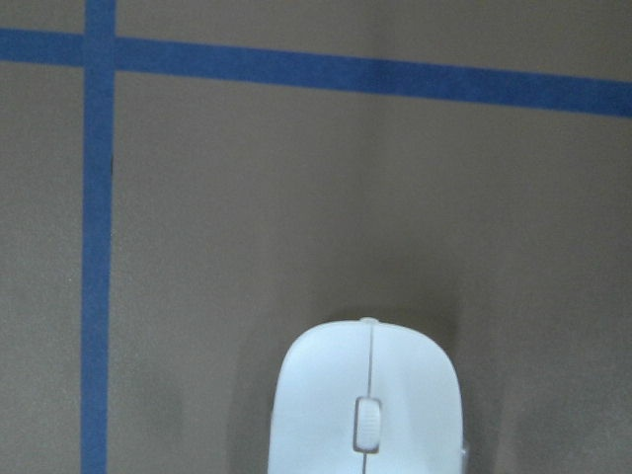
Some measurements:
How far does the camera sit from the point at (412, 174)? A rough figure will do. Approx. 147 mm
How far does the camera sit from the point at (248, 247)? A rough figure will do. Approx. 156 mm
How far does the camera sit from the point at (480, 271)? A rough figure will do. Approx. 151 mm
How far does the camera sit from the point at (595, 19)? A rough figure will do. Approx. 135 mm
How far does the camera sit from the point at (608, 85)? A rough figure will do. Approx. 138 mm
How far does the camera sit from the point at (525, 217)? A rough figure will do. Approx. 147 mm
